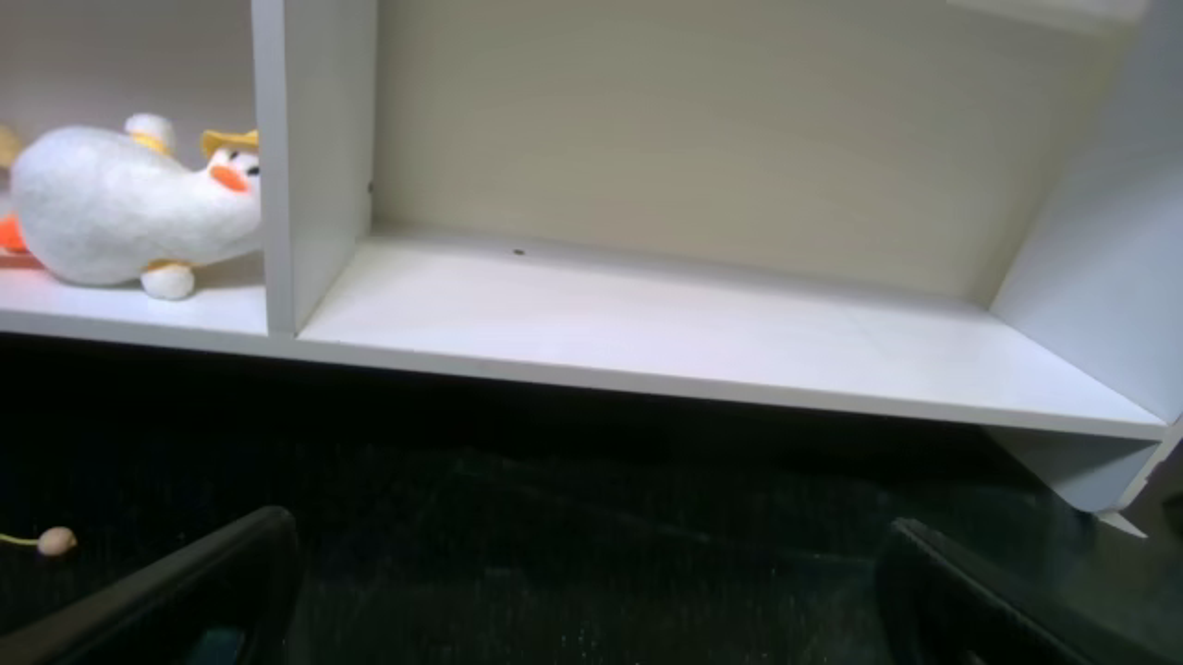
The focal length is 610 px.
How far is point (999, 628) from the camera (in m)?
0.07
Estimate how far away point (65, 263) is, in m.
0.29
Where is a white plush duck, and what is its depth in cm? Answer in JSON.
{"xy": [124, 218], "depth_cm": 27.7}
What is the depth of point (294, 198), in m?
0.27
